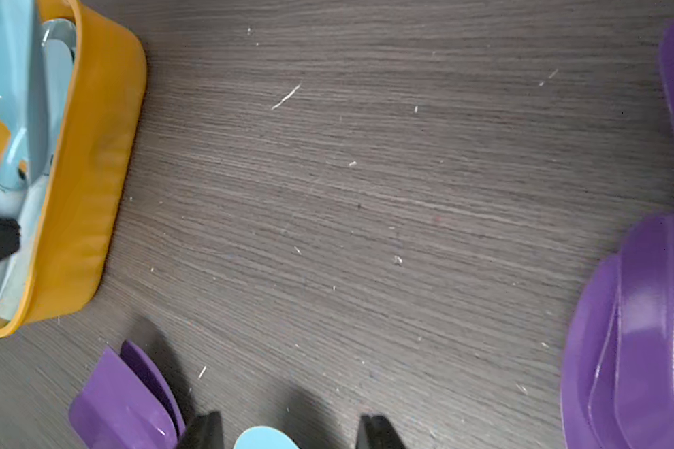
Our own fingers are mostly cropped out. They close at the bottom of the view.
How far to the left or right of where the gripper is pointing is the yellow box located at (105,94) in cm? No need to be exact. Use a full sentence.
Lining my fingers up with the yellow box located at (105,94) takes a sideways move of 14 cm left.
